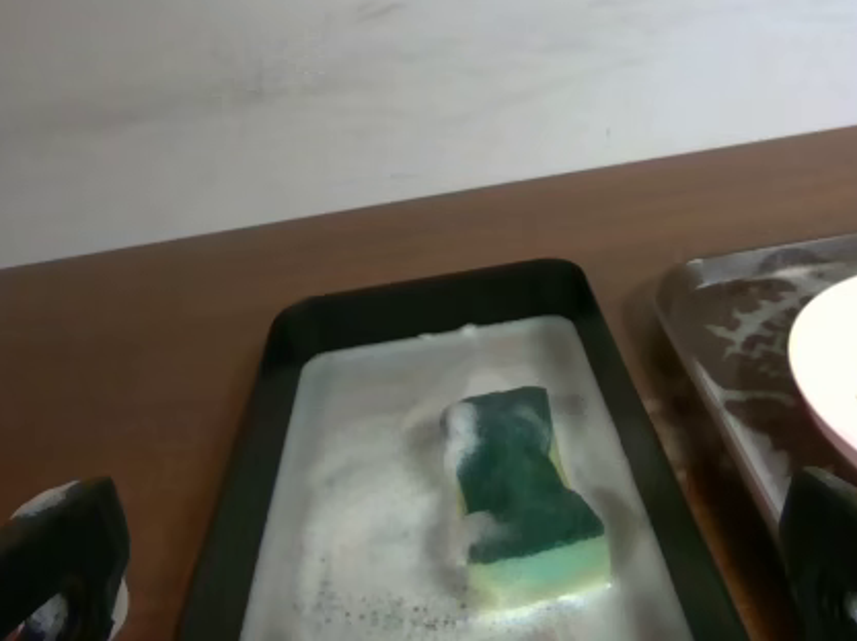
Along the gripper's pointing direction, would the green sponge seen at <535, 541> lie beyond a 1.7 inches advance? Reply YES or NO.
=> YES
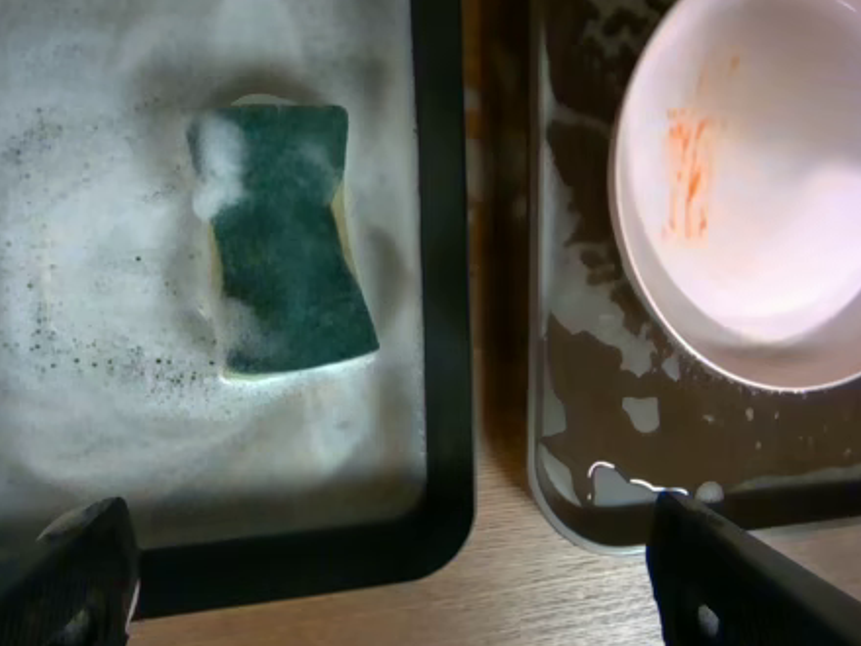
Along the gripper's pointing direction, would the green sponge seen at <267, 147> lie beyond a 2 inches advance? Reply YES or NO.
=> YES
